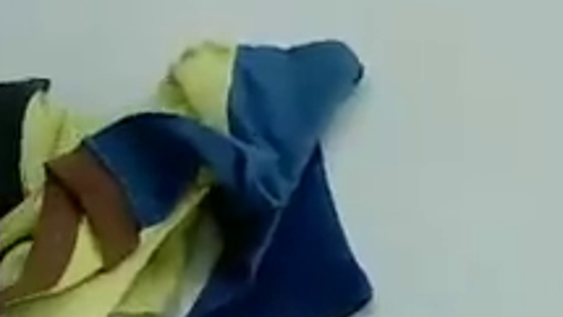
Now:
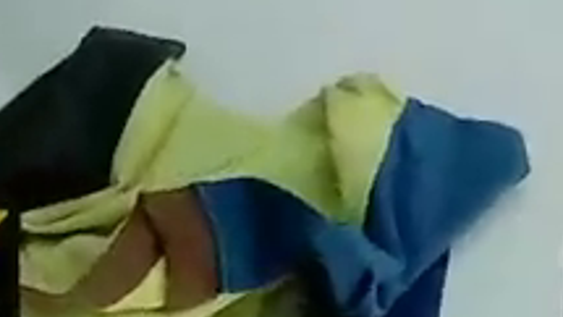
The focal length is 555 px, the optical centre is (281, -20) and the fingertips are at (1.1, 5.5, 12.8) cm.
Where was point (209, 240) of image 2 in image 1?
[113, 182]
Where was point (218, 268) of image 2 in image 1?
[130, 206]
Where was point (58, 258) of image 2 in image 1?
[5, 267]
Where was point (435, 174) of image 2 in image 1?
[283, 95]
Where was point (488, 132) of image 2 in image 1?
[315, 50]
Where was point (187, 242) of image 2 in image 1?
[96, 191]
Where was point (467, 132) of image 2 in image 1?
[296, 56]
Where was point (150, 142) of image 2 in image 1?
[45, 150]
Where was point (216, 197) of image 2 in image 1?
[106, 145]
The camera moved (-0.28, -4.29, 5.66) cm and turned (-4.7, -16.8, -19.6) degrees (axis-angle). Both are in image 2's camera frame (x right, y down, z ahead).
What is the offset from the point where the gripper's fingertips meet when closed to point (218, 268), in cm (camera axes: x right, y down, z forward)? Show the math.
Match in image 1: (130, 206)
Lens distortion: too large to triangulate
Depth: about 18.2 cm
Right of the camera: about -2.3 cm
Down from the camera: about 10.5 cm
From the fingertips = (right, down, depth) - fingertips = (-2.3, 10.5, 18.2) - (1.1, 5.5, 12.8) = (-3.4, 5.0, 5.4) cm
Is that point where the fingertips would close? no
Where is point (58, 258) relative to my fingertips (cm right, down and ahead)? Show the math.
Match in image 1: (5, 267)
Lens distortion: noticeable, but triangulation still works here
Corrected for the turn = (5, 267) rotated by (4.7, 16.8, 19.6) degrees = (129, 117)
Shift in y = 117 - 258 = -141 px
Pixels from centre = 117 - (-20) = 137 px
Depth = (focal length * move down - pixels from centre * move ahead) / shift = (555 * (-4.29) - 137 * 5.66) / (-141) = (-2380.95 - 775.42) / (-141) = -3156.37 / (-141) = 22.4 cm
Right of the camera: about -10.6 cm
Down from the camera: about 13.2 cm
From the fingertips = (right, down, depth) - fingertips = (-10.6, 13.2, 22.4) - (1.1, 5.5, 12.8) = (-11.7, 7.7, 9.6) cm
Is that point where the fingertips would close? no
